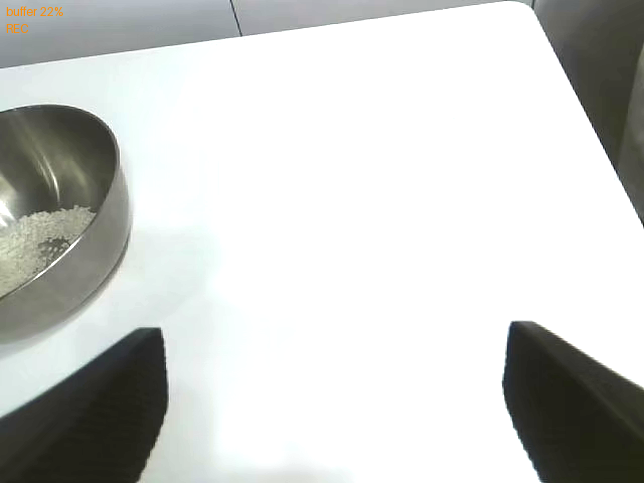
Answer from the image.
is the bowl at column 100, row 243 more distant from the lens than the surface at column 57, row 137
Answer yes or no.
No
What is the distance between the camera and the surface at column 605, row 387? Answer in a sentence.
The surface at column 605, row 387 is at a depth of 8.7 centimeters.
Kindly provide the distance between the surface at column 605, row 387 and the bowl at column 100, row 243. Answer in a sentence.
The vector from the surface at column 605, row 387 to the bowl at column 100, row 243 has a length of 36.2 centimeters.
